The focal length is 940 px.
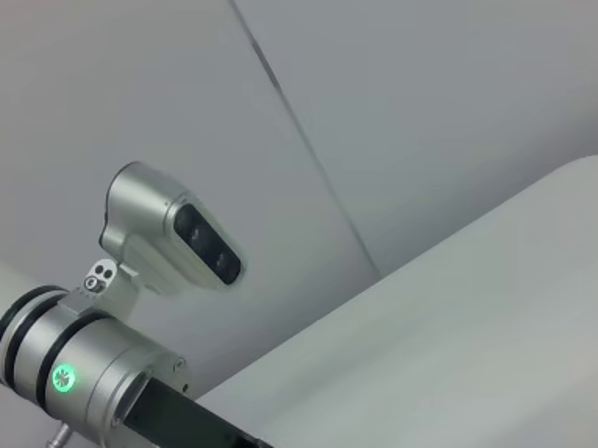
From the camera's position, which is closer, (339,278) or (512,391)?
(512,391)

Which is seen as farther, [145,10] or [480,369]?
[145,10]

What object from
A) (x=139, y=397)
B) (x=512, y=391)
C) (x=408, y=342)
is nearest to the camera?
(x=139, y=397)

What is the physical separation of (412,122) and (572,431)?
1.545ft

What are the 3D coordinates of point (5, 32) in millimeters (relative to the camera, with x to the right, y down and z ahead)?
(-249, -162, 811)

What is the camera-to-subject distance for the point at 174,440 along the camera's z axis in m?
0.437

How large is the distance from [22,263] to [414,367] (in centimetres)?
37.8

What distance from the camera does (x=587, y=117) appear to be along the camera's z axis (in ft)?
3.246

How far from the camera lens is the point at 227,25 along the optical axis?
86.8 centimetres

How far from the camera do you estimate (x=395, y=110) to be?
0.931 meters

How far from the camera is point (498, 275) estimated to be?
76.4 centimetres

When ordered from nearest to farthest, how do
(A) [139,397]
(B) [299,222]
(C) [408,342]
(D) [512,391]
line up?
1. (A) [139,397]
2. (D) [512,391]
3. (C) [408,342]
4. (B) [299,222]

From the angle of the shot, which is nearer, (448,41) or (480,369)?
(480,369)

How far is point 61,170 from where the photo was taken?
2.784 ft

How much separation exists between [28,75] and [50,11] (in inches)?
2.26

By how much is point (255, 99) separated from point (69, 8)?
18.3cm

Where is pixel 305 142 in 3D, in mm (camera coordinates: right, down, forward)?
(6, -78, 912)

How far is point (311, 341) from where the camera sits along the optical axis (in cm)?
85.7

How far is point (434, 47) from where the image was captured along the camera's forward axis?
3.044ft

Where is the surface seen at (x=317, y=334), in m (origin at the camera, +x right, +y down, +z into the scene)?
(0.017, 0.101, 0.860)

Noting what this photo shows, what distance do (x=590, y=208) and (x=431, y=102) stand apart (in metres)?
0.216

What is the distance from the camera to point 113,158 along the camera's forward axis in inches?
33.89

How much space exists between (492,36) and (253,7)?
0.240 metres
